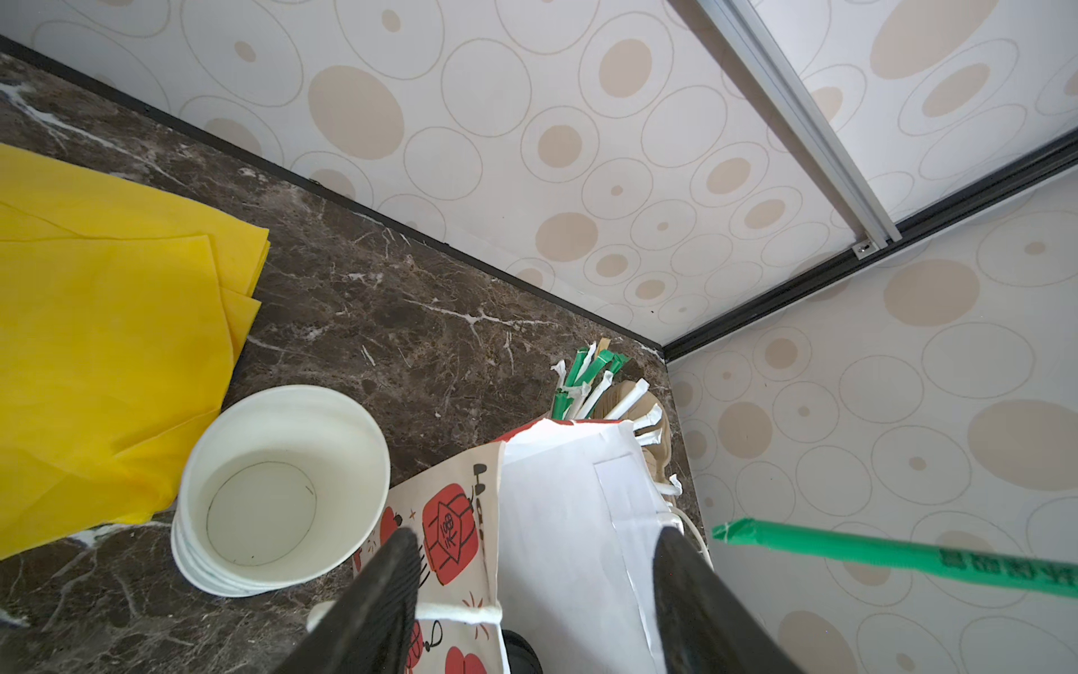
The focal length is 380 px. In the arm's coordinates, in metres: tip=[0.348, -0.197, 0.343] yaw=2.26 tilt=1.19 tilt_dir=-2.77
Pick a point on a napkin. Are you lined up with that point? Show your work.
Napkin: pixel (116, 350)
Spot straight below the gripper: (281, 599)
Error right in the image ≈ -0.160 m
Error up in the image ≈ 0.134 m
Image right, in the arm's axes = (cos(yaw), sin(yaw)) = (cos(2.26), sin(2.26)) = (-0.636, 0.772)
Image up, in the arm's axes = (-sin(yaw), cos(yaw)) = (-0.772, -0.636)
Move = error right * image right + error up * image up = -0.160 * (-0.636, 0.772) + 0.134 * (-0.772, -0.636) = (-0.002, -0.209) m
Goal = tip + move = (0.348, -0.197) + (-0.002, -0.209) = (0.346, -0.406) m
Distance to move = sqrt((-0.002)^2 + (-0.209)^2) = 0.209 m
Lined up (within 0.02 m)? 0.209 >= 0.02, so no
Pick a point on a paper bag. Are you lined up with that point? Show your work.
Paper bag: pixel (560, 525)
Spot straight below the gripper: (281, 599)
Error right in the image ≈ 0.159 m
Error up in the image ≈ 0.047 m
Image right, in the arm's axes = (cos(yaw), sin(yaw)) = (cos(2.26), sin(2.26)) = (-0.636, 0.772)
Image up, in the arm's axes = (-sin(yaw), cos(yaw)) = (-0.772, -0.636)
Move = error right * image right + error up * image up = 0.159 * (-0.636, 0.772) + 0.047 * (-0.772, -0.636) = (-0.137, 0.093) m
Goal = tip + move = (0.348, -0.197) + (-0.137, 0.093) = (0.211, -0.104) m
Distance to move = sqrt((-0.137)^2 + 0.093^2) = 0.166 m
Lined up (within 0.02 m)? 0.166 >= 0.02, so no
